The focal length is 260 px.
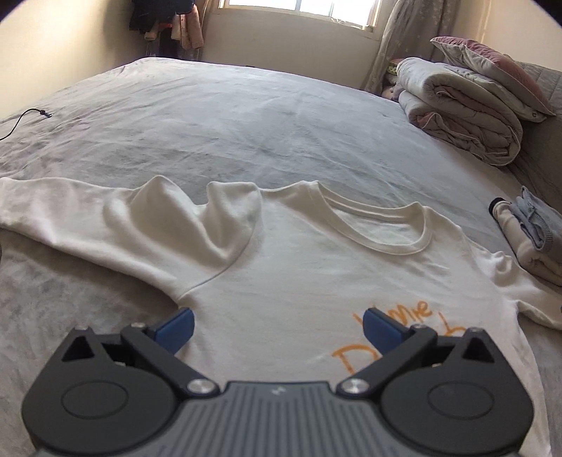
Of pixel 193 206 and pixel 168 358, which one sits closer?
pixel 168 358

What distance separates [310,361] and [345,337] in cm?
3.3

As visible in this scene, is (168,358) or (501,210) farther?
(501,210)

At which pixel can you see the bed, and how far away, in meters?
(246, 116), 0.483 meters

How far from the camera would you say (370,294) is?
8.24 inches

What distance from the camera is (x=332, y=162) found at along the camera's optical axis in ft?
1.265

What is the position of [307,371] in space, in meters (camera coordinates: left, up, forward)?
(-0.018, -0.077, 0.151)

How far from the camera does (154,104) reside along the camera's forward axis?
0.492m

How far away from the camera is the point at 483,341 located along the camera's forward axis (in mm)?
68

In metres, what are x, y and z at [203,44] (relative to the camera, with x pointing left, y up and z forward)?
(0.687, 1.886, 1.822)

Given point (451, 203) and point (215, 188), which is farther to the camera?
point (451, 203)

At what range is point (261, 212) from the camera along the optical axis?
9.84 inches

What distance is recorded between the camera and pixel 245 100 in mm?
593

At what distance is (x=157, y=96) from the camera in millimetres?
551

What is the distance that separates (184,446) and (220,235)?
0.181m

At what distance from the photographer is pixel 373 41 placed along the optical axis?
5.442ft

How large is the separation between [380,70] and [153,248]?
230.9cm

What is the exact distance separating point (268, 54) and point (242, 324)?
2.469m
